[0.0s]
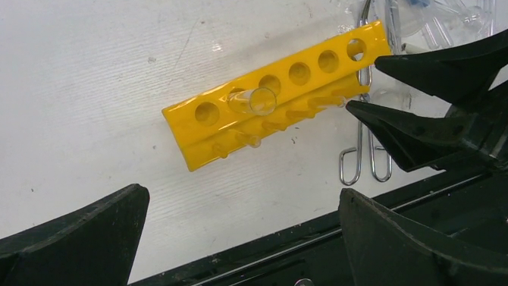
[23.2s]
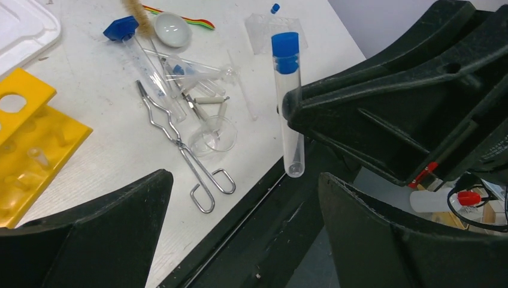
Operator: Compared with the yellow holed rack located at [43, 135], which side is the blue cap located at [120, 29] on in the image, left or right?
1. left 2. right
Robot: 2
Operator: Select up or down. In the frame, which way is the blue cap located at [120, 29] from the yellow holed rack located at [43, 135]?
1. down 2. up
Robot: 2
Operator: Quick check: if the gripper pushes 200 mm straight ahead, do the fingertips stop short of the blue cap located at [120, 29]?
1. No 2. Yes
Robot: 2
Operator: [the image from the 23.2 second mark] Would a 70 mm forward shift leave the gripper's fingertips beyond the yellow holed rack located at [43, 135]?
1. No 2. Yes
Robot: 1
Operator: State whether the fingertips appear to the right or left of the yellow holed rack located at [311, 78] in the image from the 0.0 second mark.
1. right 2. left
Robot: 2
